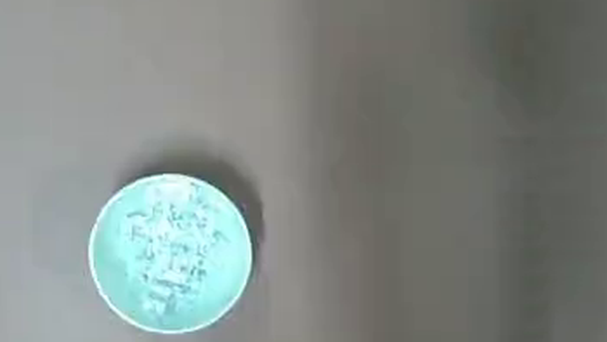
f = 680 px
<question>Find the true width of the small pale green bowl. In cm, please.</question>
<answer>13.7 cm</answer>
